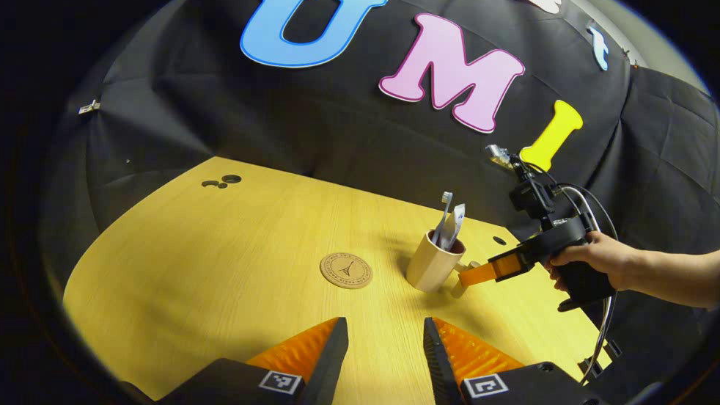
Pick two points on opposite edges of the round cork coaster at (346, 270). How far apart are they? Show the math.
Physical size ~ 9.1 cm
Opposite edges: (320, 270), (372, 270)
Apparent size = 372 - 320 = 52 px
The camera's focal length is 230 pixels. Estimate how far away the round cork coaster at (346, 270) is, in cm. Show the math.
Depth = focal length * physical size / apparent size = 230 * 9.1 / 52 = 40.2 cm
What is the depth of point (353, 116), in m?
0.54
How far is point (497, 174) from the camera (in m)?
0.70
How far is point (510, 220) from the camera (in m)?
0.83
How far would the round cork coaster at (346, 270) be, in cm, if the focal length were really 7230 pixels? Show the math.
Depth = focal length * physical size / apparent size = 7230 * 9.1 / 52 = 1265.2 cm
